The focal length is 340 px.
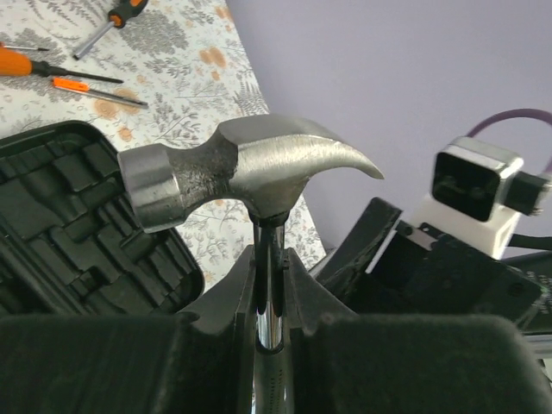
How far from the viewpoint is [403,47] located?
0.670 meters

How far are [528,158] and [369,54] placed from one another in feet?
1.209

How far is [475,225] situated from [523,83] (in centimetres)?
54.8

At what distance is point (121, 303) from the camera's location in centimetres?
35.7

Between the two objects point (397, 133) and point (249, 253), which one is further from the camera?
point (397, 133)

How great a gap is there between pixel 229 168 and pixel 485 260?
0.173 m

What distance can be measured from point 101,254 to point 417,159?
62.0 cm

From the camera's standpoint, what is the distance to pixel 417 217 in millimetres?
237

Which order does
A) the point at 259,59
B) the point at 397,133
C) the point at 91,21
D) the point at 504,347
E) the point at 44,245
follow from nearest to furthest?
1. the point at 504,347
2. the point at 44,245
3. the point at 91,21
4. the point at 397,133
5. the point at 259,59

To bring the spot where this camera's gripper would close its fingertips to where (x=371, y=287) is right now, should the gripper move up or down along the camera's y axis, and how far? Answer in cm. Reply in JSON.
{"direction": "down", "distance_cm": 3.3}

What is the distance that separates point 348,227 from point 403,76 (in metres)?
0.355

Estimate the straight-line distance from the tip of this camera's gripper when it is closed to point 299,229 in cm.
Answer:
58.3

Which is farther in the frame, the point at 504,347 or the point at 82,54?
the point at 82,54

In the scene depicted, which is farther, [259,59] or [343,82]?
[259,59]

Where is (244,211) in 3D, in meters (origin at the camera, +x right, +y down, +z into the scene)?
(-0.059, 0.000, 0.598)

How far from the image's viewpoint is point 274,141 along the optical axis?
0.093m

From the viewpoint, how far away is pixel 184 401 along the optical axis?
0.043 m

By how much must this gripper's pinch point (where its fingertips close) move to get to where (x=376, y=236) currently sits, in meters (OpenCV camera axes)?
(0.068, -0.002, 0.068)

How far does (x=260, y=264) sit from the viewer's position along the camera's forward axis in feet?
0.384

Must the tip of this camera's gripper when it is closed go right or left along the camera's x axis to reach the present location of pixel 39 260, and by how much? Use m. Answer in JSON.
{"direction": "left", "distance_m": 0.209}

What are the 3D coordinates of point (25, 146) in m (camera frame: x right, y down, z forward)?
(-0.248, -0.064, 0.325)

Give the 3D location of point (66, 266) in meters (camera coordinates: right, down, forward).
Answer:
(-0.201, 0.053, 0.316)

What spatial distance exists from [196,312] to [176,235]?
1.191ft

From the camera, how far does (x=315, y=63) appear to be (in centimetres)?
75.7

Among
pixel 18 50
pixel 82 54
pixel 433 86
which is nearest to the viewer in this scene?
pixel 18 50

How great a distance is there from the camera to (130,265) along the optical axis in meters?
0.369

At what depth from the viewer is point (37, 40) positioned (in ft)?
1.272
